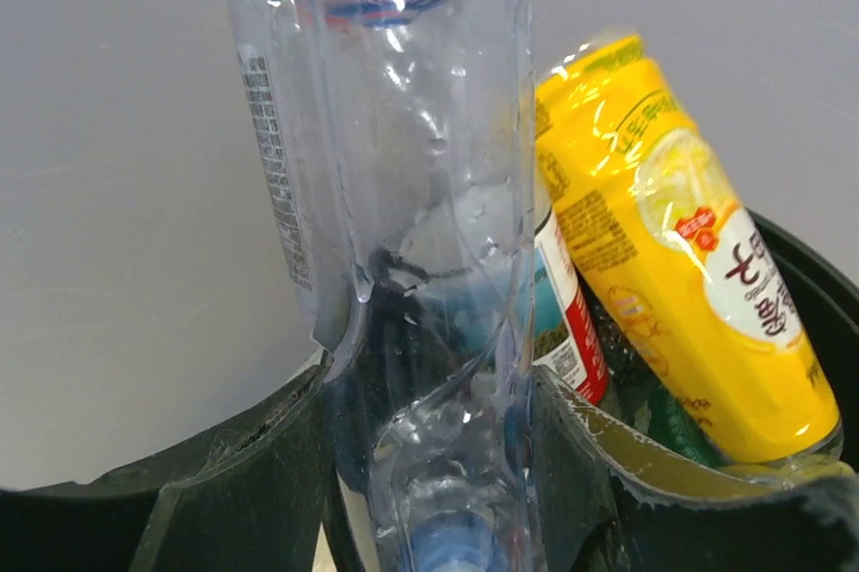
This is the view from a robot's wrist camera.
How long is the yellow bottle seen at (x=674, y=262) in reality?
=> 17.5 cm
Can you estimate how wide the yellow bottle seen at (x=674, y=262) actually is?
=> 6.1 cm
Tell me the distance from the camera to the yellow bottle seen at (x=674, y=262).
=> 18.3 cm
